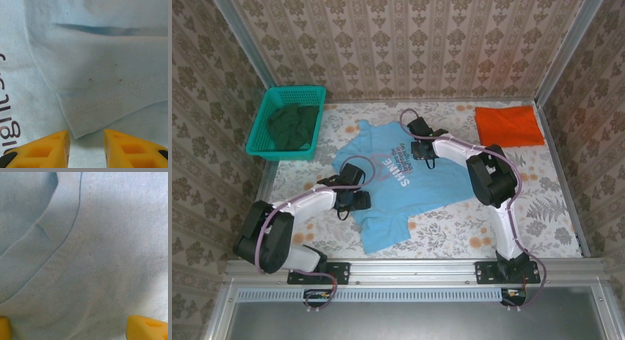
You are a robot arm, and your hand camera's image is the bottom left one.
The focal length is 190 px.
What move in the plane perpendicular to the gripper's axis makes the tool tip face the ribbed collar @ column 31, row 263 head-on in mm?
=> About 18 mm to the left and 30 mm up.
How much more forward travel do the fingers need to be level with the ribbed collar @ column 31, row 263 in mm?
=> I'd say 9 mm.
